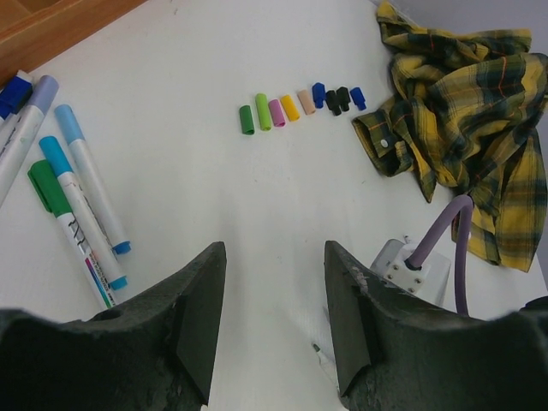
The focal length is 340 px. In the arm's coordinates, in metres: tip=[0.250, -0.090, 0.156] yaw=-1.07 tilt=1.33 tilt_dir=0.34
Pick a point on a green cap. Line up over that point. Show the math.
Green cap: at (44, 181)
Going straight down, the gripper lands at: (173, 291)
Offset right in the image ≈ -0.101 m
Offset up in the image ≈ 0.066 m
Image right, in the arm's axes = (cos(yaw), sin(yaw)) = (cos(-1.07), sin(-1.07)) = (0.480, -0.877)
Image up, in the arm's axes = (-sin(yaw), cos(yaw)) = (0.877, 0.480)
Move = offset right × image right + offset up × image up = -0.101 × (0.480, -0.877) + 0.066 × (0.877, 0.480) = (0.009, 0.120) m
Goal = tip + move = (0.250, -0.090) + (0.009, 0.120) = (0.259, 0.030) m
Distance to move = √(0.009² + 0.120²) = 0.120 m
Already lined up (within 0.02 m)? 0.120 ≥ 0.02, so no
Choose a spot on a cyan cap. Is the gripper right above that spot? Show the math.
Cyan cap: at (67, 120)
Going straight down, the gripper lands at: (173, 291)
Offset right in the image ≈ -0.099 m
Offset up in the image ≈ 0.117 m
Image right, in the arm's axes = (cos(yaw), sin(yaw)) = (cos(-1.07), sin(-1.07)) = (0.480, -0.877)
Image up, in the arm's axes = (-sin(yaw), cos(yaw)) = (0.877, 0.480)
Move = offset right × image right + offset up × image up = -0.099 × (0.480, -0.877) + 0.117 × (0.877, 0.480) = (0.055, 0.143) m
Goal = tip + move = (0.250, -0.090) + (0.055, 0.143) = (0.305, 0.053) m
Distance to move = √(0.055² + 0.143²) = 0.153 m
Lined up (within 0.02 m)? 0.153 ≥ 0.02, so no
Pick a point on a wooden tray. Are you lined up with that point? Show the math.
Wooden tray: at (38, 29)
Going straight down, the gripper lands at: (173, 291)
Offset right in the image ≈ -0.126 m
Offset up in the image ≈ 0.161 m
Image right, in the arm's axes = (cos(yaw), sin(yaw)) = (cos(-1.07), sin(-1.07)) = (0.480, -0.877)
Image up, in the arm's axes = (-sin(yaw), cos(yaw)) = (0.877, 0.480)
Move = offset right × image right + offset up × image up = -0.126 × (0.480, -0.877) + 0.161 × (0.877, 0.480) = (0.081, 0.188) m
Goal = tip + move = (0.250, -0.090) + (0.081, 0.188) = (0.331, 0.098) m
Distance to move = √(0.081² + 0.188²) = 0.205 m
Lined up (within 0.02 m)? 0.205 ≥ 0.02, so no
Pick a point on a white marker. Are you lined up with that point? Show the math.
White marker: at (88, 171)
Going straight down, the gripper lands at: (173, 291)
Offset right in the image ≈ -0.077 m
Offset up in the image ≈ 0.081 m
Image right, in the arm's axes = (cos(yaw), sin(yaw)) = (cos(-1.07), sin(-1.07)) = (0.480, -0.877)
Image up, in the arm's axes = (-sin(yaw), cos(yaw)) = (0.877, 0.480)
Move = offset right × image right + offset up × image up = -0.077 × (0.480, -0.877) + 0.081 × (0.877, 0.480) = (0.034, 0.106) m
Goal = tip + move = (0.250, -0.090) + (0.034, 0.106) = (0.284, 0.016) m
Distance to move = √(0.034² + 0.106²) = 0.111 m
Lined up (within 0.02 m)? 0.111 ≥ 0.02, so no
